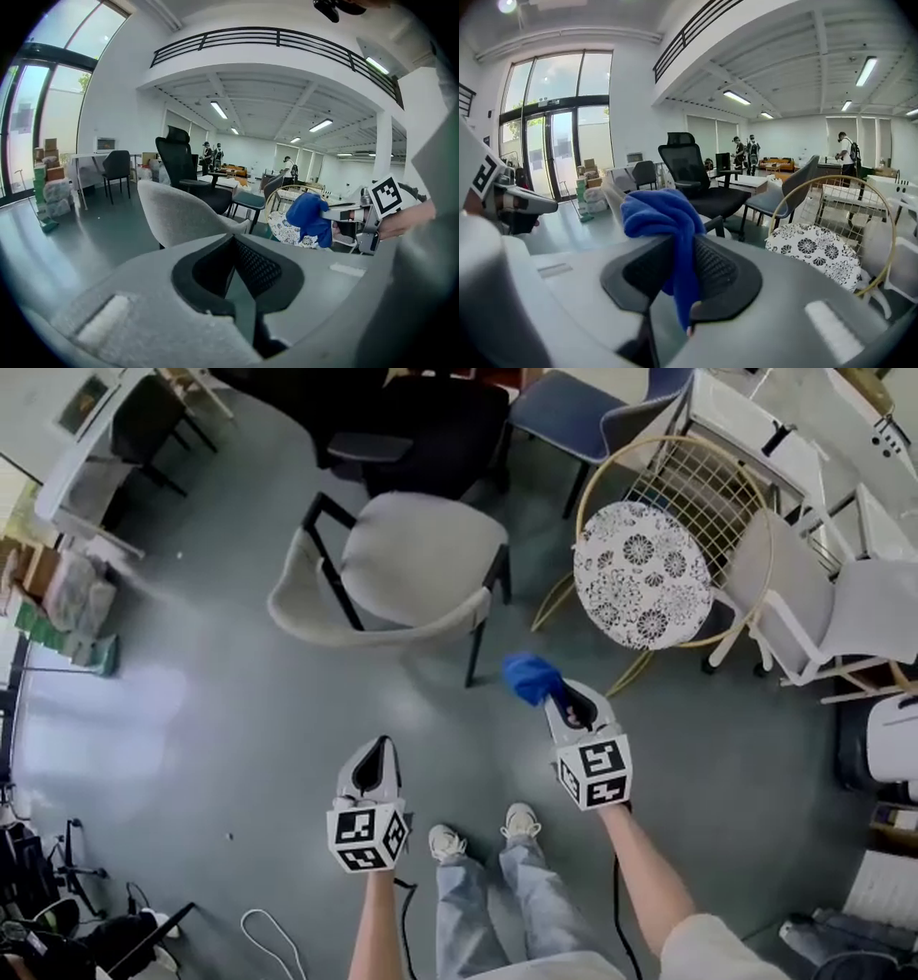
As seen in the photo, which lies farther from the camera: the blue cloth at (666, 217) or the spot at pixel (600, 239)? The spot at pixel (600, 239)
How far does the spot at pixel (716, 100) lie from the point of view of this shot? Roughly is fine. Write numbers in words. Three hundred thirty-two centimetres
I need the actual distance from the spot at pixel (716, 100) to the blue cloth at (666, 217), not the on-screen one. Roughly is fine. Write numbers in words. Four hundred thirty-three centimetres
Depth reading at the spot at pixel (768, 128)? Roughly is fine. Write numbers in words. Four hundred forty-seven centimetres
The spot at pixel (705, 150): less than 1100 centimetres from camera? Reply YES or NO. YES
